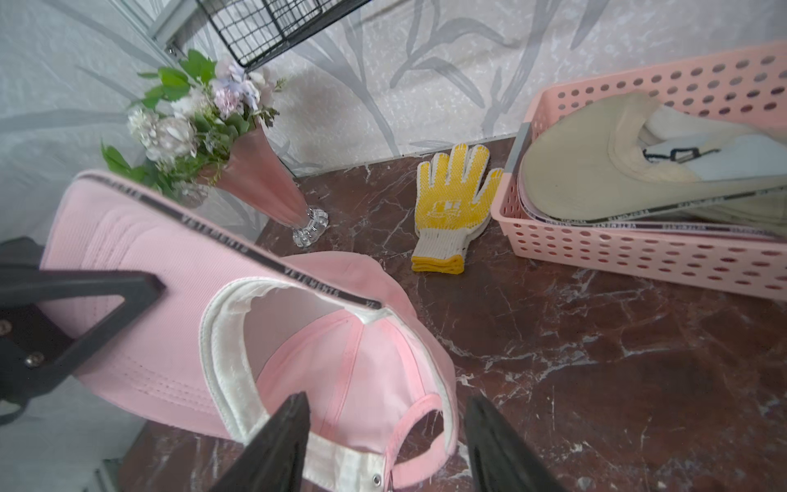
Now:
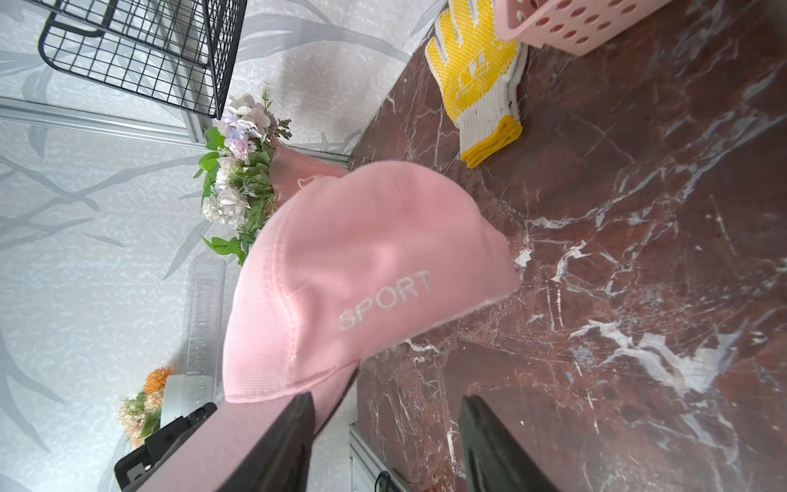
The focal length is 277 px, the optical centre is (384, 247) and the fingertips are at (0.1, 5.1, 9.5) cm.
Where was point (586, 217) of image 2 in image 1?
[480, 358]
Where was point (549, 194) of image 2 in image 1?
[462, 327]
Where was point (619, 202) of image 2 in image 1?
[504, 361]
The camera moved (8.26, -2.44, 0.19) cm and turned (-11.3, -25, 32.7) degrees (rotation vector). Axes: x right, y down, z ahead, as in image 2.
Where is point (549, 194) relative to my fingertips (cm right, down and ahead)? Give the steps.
In image 1: (462, 327)
Lens distortion: small
Without the rotation = (462, 327) rotated by (11.3, 25, -32.7) degrees = (638, 178)
Shift in x = 638 - 549 = 89 px
Pixels from centre = 638 - 384 = 254 px
Depth = (focal length * move right - pixels from centre * move ahead) / shift = (277 * 8.26 - 254 * 0.19) / 89 = (2288.02 - 48.26) / 89 = 2239.76 / 89 = 25.2 cm
Right of the camera ~ 15.1 cm
Down from the camera ~ -4.5 cm
Offset = (right, down, depth) - fingertips = (15.1, -4.5, 25.2) - (0.1, 5.1, 9.5) = (15.0, -9.6, 15.7) cm
If I closed now, would that point be between the fingertips? no
